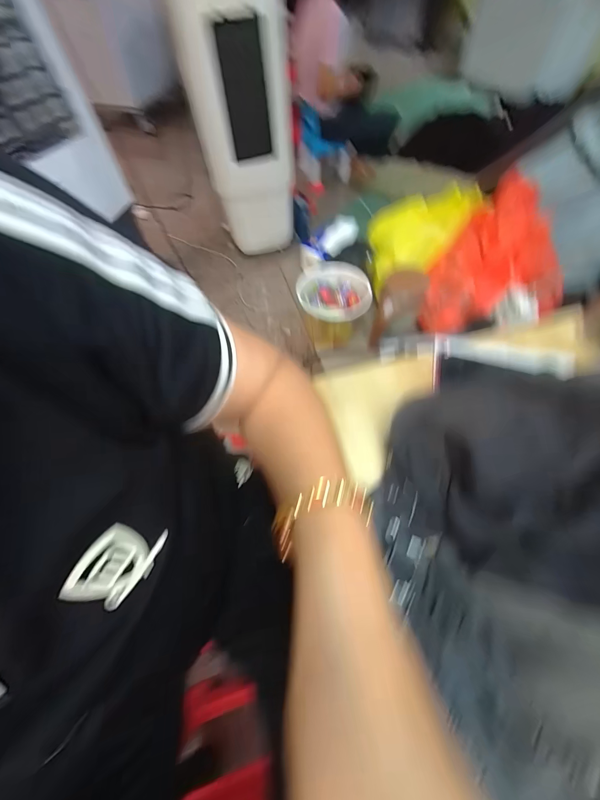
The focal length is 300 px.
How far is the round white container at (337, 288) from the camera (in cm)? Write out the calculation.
Edge pixels: (295, 292), (372, 292)
True size ≈ 16.2 cm
Apparent size = 372 − 295 = 77 px
Depth = focal length × true size ÷ apparent size = 300 × 16.2 ÷ 77 = 63.1 cm
